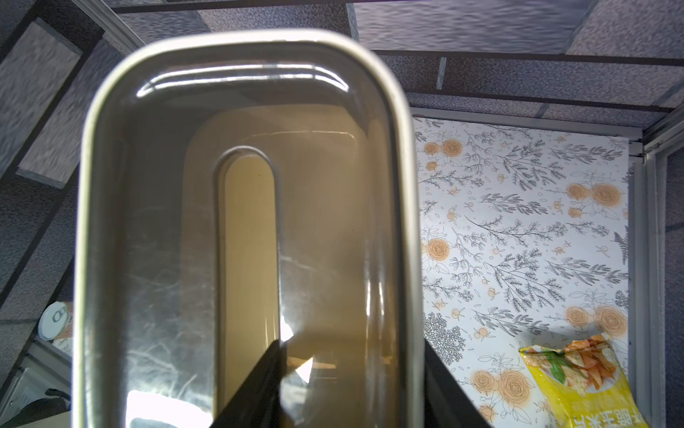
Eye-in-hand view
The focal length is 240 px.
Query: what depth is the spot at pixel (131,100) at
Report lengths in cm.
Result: roughly 8.4 centimetres
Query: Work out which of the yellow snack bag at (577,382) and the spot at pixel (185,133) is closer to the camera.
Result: the spot at pixel (185,133)
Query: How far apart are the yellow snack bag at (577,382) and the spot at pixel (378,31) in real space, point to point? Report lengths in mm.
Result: roughly 597 millimetres
